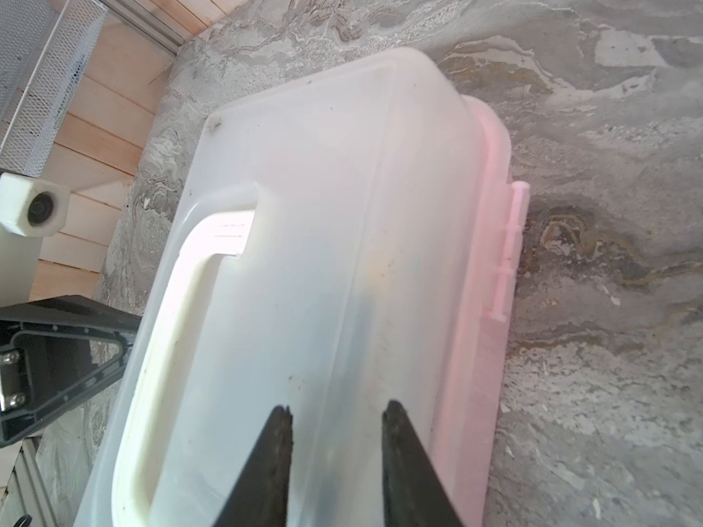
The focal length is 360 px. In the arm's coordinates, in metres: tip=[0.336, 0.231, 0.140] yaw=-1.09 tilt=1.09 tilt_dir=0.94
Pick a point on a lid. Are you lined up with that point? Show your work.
Lid: pixel (340, 240)
Where the gripper would land if lowered straight down: (325, 425)
Gap right in the picture: about 0.008 m
Gap up in the picture: about 0.046 m
Picture right, in the arm's axes = (cos(yaw), sin(yaw)) = (cos(-1.09), sin(-1.09)) = (0.462, -0.887)
Picture up, in the arm's axes = (-sin(yaw), cos(yaw)) = (0.887, 0.462)
Move = gap right * picture right + gap up * picture up = 0.008 * (0.462, -0.887) + 0.046 * (0.887, 0.462) = (0.044, 0.014) m
Target = tip + move = (0.336, 0.231) + (0.044, 0.014) = (0.380, 0.245) m
Distance to move = sqrt(0.044^2 + 0.014^2) = 0.046 m
Lined up (within 0.02 m)? 0.046 >= 0.02, so no
